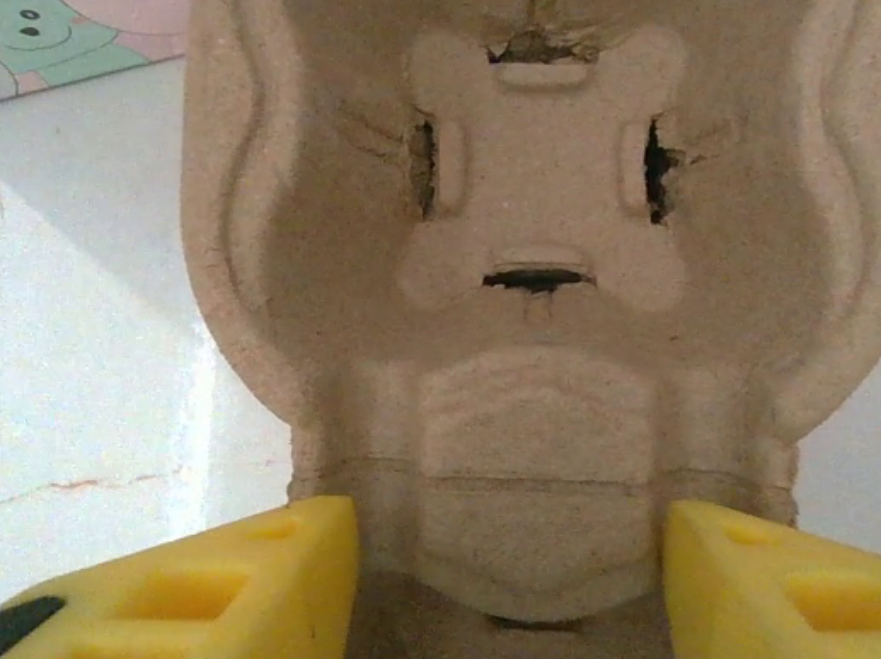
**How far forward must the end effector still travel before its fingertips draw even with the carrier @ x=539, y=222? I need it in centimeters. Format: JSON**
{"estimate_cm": 4.1}

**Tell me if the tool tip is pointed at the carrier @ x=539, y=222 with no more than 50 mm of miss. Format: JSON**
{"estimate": true}

